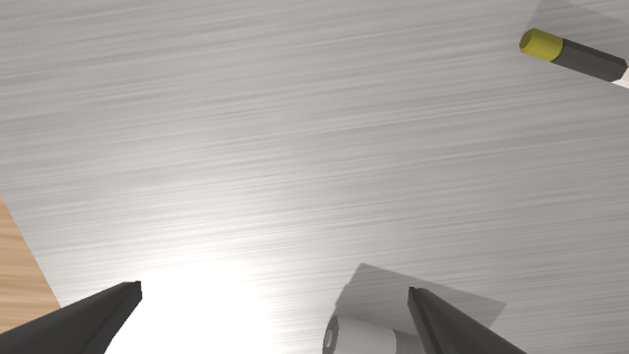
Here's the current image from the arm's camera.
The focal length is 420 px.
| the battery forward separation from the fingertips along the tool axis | 2.0 inches. |
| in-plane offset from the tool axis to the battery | 1.4 inches to the right / 2.3 inches down. |
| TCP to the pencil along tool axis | 1.6 inches. |
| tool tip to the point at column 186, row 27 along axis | 1.7 inches. |
